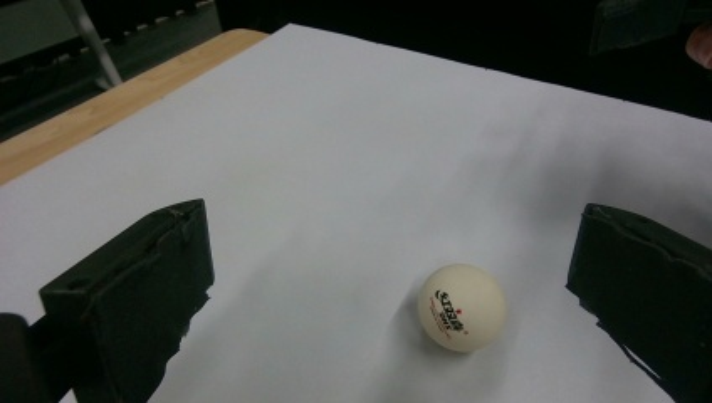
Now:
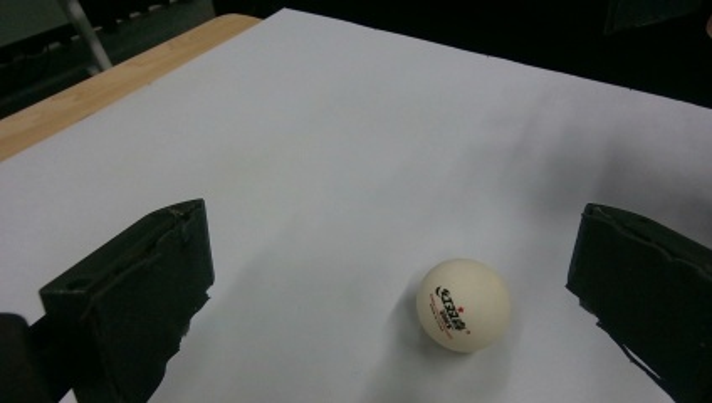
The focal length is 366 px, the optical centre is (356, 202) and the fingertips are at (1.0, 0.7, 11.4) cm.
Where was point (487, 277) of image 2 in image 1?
[485, 281]
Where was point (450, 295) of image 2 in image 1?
[449, 298]
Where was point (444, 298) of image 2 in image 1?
[443, 300]
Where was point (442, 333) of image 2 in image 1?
[442, 334]
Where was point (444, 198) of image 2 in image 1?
[444, 207]
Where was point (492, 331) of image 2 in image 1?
[489, 332]
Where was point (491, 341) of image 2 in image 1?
[488, 341]
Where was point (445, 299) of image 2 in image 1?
[444, 302]
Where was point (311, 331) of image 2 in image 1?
[315, 334]
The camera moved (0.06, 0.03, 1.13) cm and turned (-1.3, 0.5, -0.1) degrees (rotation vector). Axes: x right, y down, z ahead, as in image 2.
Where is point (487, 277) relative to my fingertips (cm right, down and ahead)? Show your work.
Same point in image 1: (485, 281)
Lens distortion: small
Corrected for the turn = (485, 281) rotated by (1.3, -0.5, 0.1) degrees = (481, 272)
Disparity in x = 481 - 487 = -6 px, too small to triangulate
Depth by eye ≈ 15.1 cm
Right of the camera = (x - centre x) × depth / focal length = (487 - 356) × 15.1 / 366 = 5.4 cm
Down from the camera = (y - centre y) × depth / focal length = (277 - 202) × 15.1 / 366 = 3.1 cm
Offset = (right, down, depth) - fingertips = (5.4, 3.1, 15.1) - (1.0, 0.7, 11.4) = (4.4, 2.4, 3.7) cm
If I closed now, would that point be between the fingertips? no
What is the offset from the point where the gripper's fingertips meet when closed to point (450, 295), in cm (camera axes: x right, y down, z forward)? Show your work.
Same point in image 1: (449, 298)
Lens distortion: small
Corrected for the turn = (449, 298) rotated by (1.3, -0.5, 0.1) degrees = (445, 289)
Disparity in y = 289 - 295 = -6 px, too small to triangulate
Depth by eye ≈ 14.7 cm
Right of the camera = (x - centre x) × depth / focal length = (450 - 356) × 14.7 / 366 = 3.8 cm
Down from the camera = (y - centre y) × depth / focal length = (295 - 202) × 14.7 / 366 = 3.7 cm
Offset = (right, down, depth) - fingertips = (3.8, 3.7, 14.7) - (1.0, 0.7, 11.4) = (2.8, 3.0, 3.3) cm
If I closed now, would that point be between the fingertips? no
